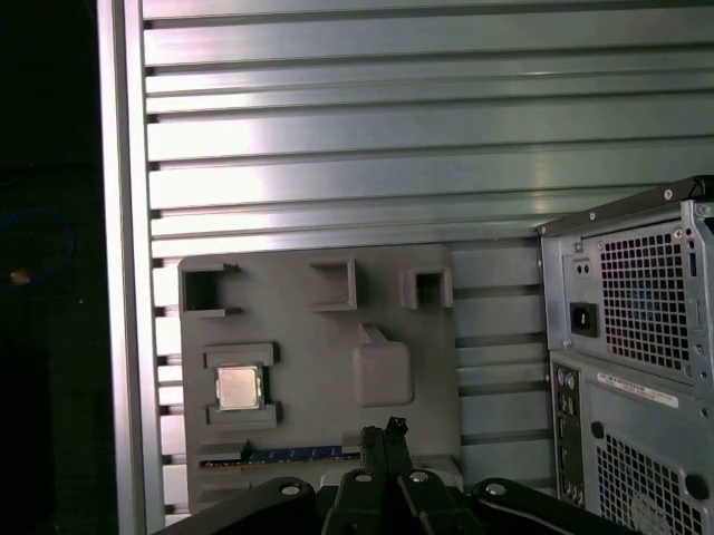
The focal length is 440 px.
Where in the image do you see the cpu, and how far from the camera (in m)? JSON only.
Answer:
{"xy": [237, 388], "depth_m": 0.339}

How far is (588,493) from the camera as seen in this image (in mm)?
302

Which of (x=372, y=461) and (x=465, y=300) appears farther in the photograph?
(x=465, y=300)

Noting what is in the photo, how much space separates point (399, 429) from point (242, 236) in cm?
24.9

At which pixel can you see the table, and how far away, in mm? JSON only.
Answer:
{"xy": [335, 144], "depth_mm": 368}

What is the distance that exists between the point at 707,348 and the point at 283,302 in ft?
0.882

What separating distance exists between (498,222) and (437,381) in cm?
14.1

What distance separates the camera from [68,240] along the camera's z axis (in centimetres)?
121.7

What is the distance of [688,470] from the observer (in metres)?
0.211

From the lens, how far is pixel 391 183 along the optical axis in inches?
14.47

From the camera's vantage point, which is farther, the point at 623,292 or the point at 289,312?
the point at 289,312

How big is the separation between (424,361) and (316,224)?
0.142 metres

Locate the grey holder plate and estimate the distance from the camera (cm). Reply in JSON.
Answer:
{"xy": [324, 357], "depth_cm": 35.5}

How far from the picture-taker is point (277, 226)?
36.6cm

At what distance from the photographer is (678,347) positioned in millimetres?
231

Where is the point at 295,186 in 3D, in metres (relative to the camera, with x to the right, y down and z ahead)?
(-0.050, -0.072, 0.367)

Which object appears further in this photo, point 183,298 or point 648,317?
point 183,298

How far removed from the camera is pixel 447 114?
1.214ft

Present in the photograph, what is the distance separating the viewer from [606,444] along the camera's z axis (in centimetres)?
28.0

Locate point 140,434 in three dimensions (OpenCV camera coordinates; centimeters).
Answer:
(-17.8, 13.2, 36.1)
